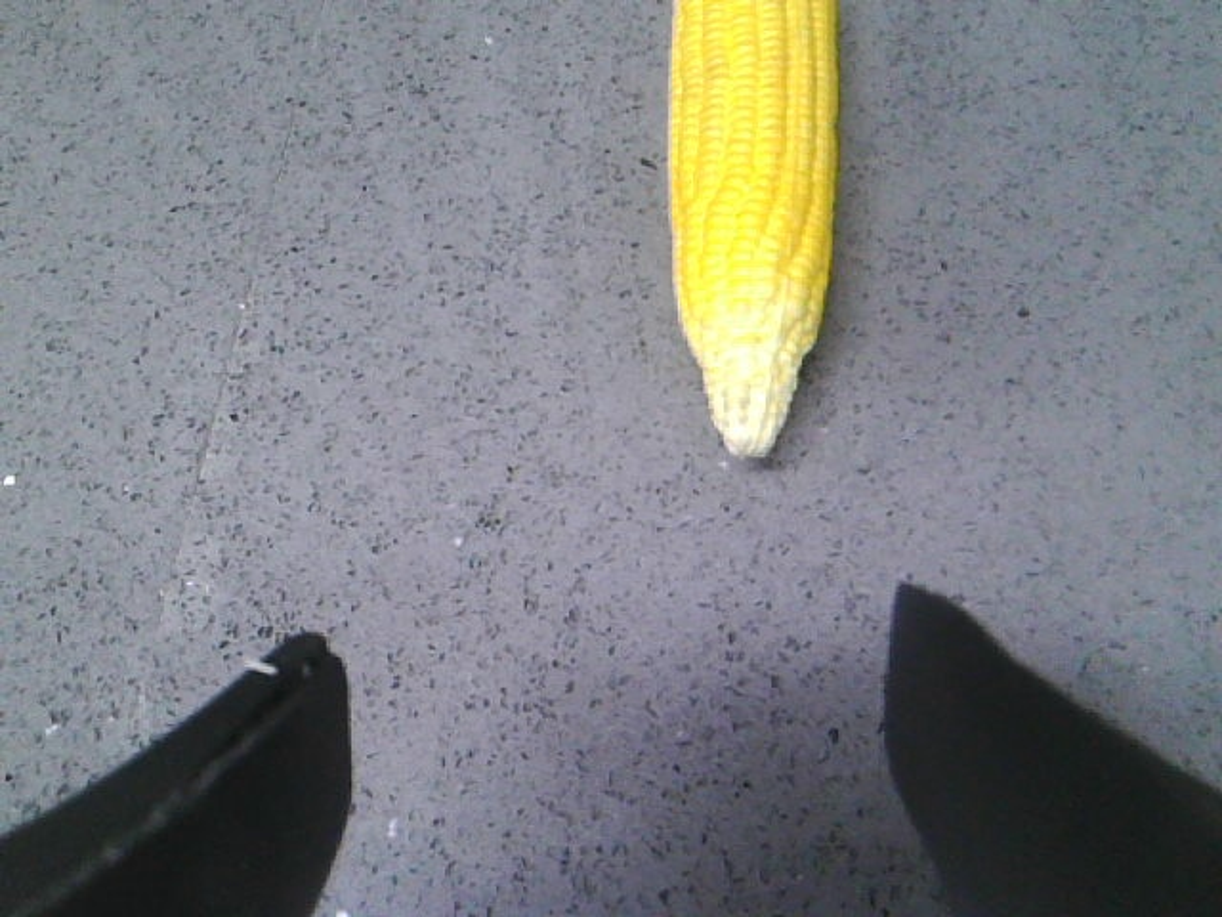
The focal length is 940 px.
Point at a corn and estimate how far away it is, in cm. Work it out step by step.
Pixel: (753, 62)
Edge pixels: (673, 226), (832, 229)
Apparent size = √((832 − 673)² + (229 − 226)²) = 159 px
Actual size ≈ 4.3 cm
Depth = focal length × actual size ÷ apparent size = 940 × 4.3 ÷ 159 = 25.4 cm
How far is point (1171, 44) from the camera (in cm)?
33.5
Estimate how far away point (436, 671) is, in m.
0.241
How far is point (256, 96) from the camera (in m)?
0.336
